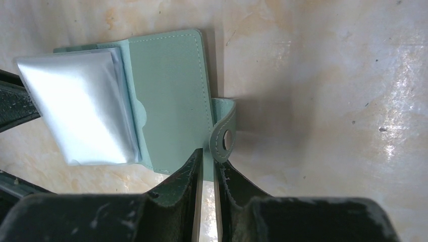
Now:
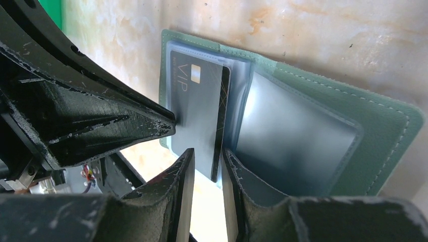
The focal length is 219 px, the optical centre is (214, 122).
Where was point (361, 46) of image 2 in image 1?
[164, 10]
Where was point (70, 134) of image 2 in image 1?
out of view
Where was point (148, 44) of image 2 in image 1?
hidden
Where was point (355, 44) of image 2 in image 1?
[161, 10]
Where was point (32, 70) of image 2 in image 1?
out of view
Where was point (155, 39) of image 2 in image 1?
hidden
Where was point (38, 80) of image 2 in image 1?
out of view
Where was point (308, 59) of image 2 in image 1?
[145, 30]
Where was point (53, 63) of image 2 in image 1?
out of view
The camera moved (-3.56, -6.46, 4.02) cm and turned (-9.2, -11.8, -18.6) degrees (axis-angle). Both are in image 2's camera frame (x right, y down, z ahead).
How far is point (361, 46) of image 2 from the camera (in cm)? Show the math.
Same point in image 1: (164, 10)
Lens distortion: small
Corrected for the turn = (164, 10) rotated by (9.2, 11.8, 18.6) degrees = (254, -41)
Parallax in x = 254 - 361 = -107 px
Pixels from centre = 254 - 214 = 40 px
Depth = (focal length · move right - pixels from centre · move ahead) / parallax = (219 · (-3.56) - 40 · 4.02) / (-107) = (-779.64 - 160.8) / (-107) = -940.44 / (-107) = 8.8 cm
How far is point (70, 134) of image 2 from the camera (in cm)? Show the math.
Same point in image 1: out of view, so can't triangulate
Estimated depth ≈ 13.6 cm
